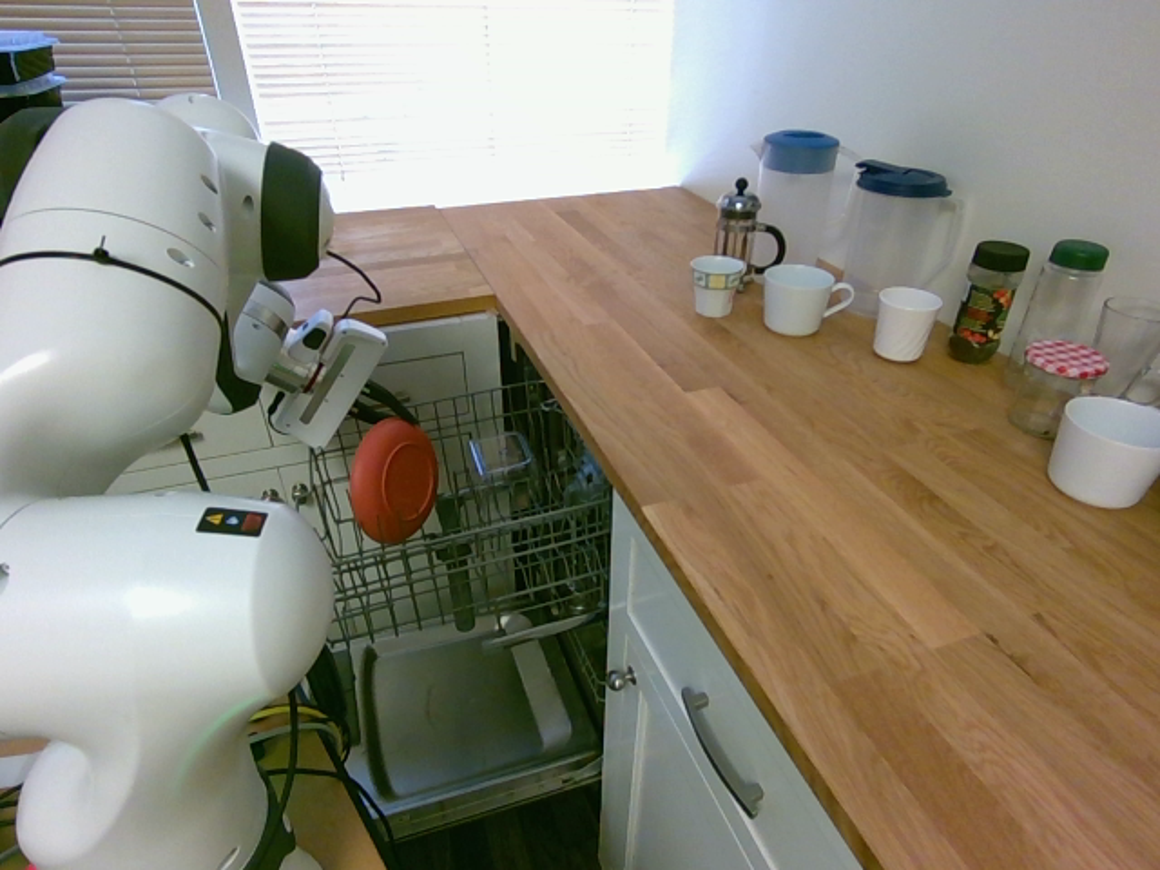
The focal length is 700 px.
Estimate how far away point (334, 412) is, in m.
1.039
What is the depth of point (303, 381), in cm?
99.5
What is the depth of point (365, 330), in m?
0.998
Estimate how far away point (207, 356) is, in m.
0.758
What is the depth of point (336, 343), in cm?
99.4
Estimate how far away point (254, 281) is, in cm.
86.6
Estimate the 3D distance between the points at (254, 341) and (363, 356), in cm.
17.8
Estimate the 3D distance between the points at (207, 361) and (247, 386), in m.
0.090
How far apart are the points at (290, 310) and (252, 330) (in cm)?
6.5
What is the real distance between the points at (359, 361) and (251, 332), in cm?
18.2
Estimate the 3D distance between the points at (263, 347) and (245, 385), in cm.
5.3
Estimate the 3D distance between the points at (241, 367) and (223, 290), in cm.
15.6
